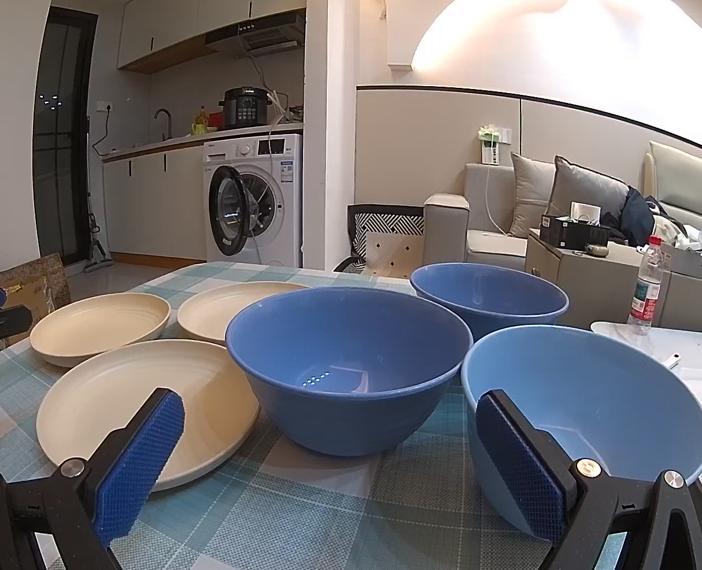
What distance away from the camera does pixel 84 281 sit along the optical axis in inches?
78.59

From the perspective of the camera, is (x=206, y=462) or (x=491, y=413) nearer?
(x=491, y=413)

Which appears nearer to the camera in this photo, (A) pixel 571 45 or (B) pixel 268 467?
(B) pixel 268 467

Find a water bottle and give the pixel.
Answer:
(647, 284)

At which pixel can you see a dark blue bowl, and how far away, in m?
[347, 362], 0.306 m

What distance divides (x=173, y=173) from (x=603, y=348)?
2440 mm

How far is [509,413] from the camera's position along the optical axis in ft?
0.29

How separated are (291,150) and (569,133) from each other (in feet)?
5.52

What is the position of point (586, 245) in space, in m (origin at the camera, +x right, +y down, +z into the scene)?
(0.623, -0.106, 0.782)

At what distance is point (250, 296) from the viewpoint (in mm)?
505

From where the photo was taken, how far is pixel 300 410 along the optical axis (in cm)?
17.6

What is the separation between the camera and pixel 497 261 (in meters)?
1.38

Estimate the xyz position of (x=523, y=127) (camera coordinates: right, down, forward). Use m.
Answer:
(1.064, -0.964, 1.835)

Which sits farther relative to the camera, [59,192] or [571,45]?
[59,192]

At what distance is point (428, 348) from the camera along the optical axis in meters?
0.28

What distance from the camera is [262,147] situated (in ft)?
5.74

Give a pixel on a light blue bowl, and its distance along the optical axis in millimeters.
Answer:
(585, 415), 214 millimeters

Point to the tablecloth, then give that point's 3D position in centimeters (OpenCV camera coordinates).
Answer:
(289, 530), at (-3.3, 14.2, 16.7)

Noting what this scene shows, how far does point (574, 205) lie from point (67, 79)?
3.25 metres

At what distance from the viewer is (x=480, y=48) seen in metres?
1.78

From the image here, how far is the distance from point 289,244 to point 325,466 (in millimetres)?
1715
